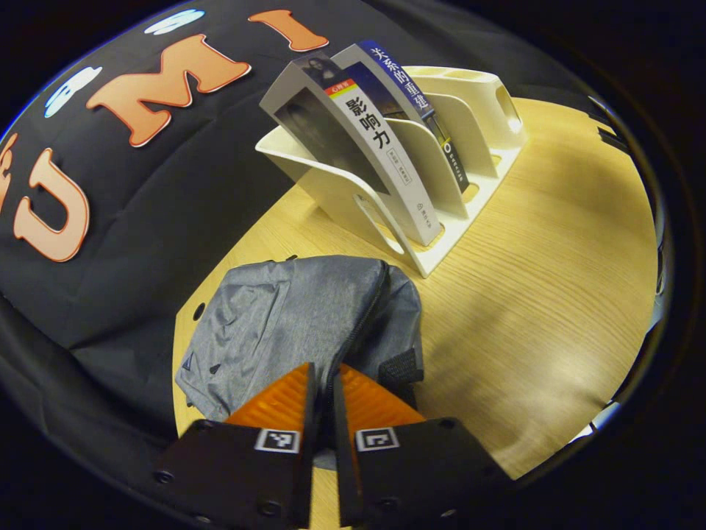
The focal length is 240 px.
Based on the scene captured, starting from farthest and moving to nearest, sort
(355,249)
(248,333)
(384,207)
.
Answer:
1. (355,249)
2. (248,333)
3. (384,207)

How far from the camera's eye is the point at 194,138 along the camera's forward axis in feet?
1.295

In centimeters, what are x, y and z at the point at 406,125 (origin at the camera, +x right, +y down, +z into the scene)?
(5.5, -14.4, 17.8)

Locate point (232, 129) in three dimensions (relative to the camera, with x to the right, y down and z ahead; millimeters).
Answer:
(-284, -399, 444)

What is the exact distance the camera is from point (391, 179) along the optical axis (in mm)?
189

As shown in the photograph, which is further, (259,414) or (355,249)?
(355,249)

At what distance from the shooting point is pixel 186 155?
407 millimetres

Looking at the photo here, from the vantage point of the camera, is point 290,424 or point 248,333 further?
point 248,333

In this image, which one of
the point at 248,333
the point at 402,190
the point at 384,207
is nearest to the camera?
the point at 384,207

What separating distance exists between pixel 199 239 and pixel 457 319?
63.2 cm

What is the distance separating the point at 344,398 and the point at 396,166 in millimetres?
194

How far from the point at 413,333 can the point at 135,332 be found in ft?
2.705

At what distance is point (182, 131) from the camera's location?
0.365 m

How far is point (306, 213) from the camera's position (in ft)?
1.571

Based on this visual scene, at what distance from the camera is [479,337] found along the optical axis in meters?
0.171

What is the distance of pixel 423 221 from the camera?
9.08 inches

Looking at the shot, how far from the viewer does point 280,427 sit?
0.068 metres

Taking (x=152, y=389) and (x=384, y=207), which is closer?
(x=384, y=207)

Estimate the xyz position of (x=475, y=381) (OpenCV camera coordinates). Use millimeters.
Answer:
(103, 102, 148)

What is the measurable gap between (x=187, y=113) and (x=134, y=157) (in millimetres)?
179

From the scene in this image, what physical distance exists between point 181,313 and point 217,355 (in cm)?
44.2

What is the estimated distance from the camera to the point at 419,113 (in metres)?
0.191

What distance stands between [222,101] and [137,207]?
1.236ft
